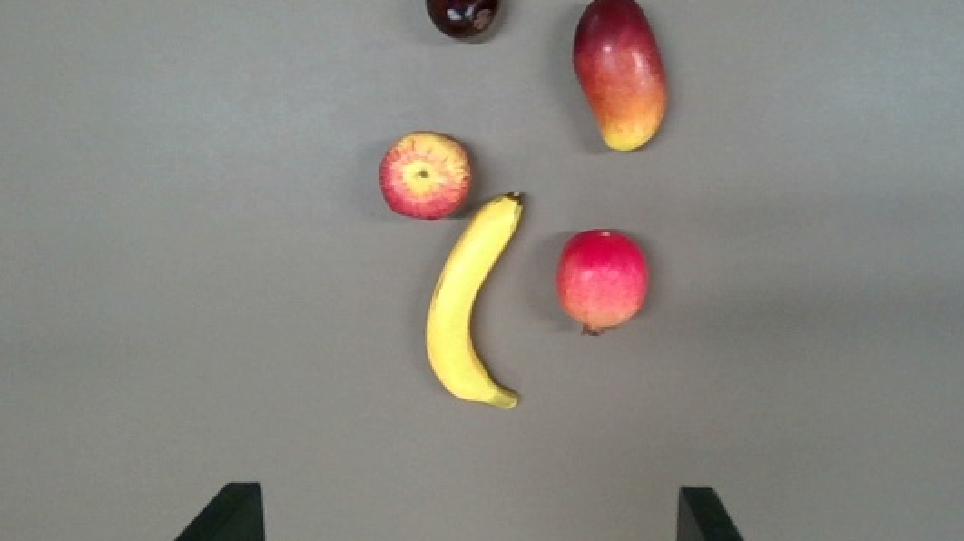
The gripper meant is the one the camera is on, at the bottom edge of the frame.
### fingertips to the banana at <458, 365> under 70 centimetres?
yes

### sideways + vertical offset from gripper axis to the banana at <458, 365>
left 3.9 centimetres; down 7.1 centimetres

